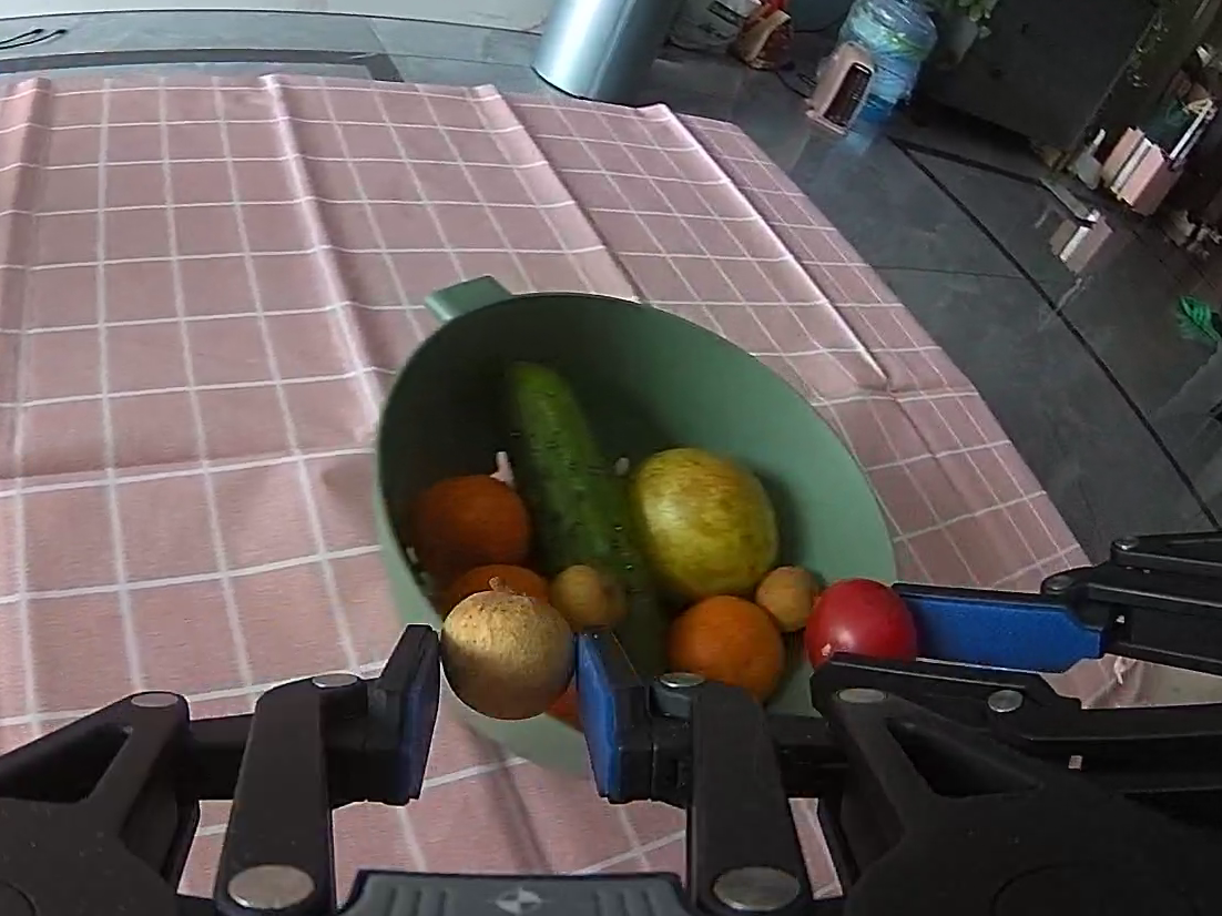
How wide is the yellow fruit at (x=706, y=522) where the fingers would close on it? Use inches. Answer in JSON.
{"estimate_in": 2.2}
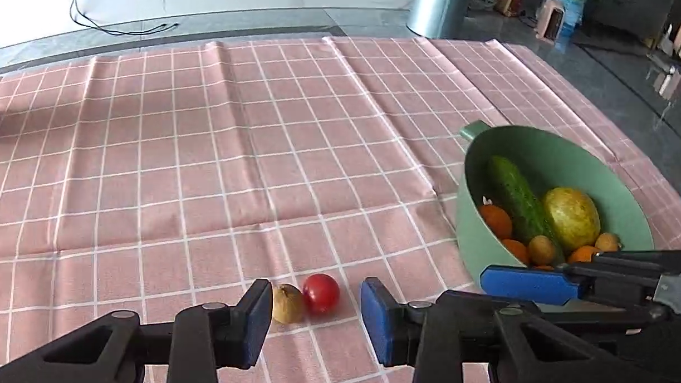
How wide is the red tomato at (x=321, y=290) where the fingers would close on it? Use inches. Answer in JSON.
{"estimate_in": 1.0}
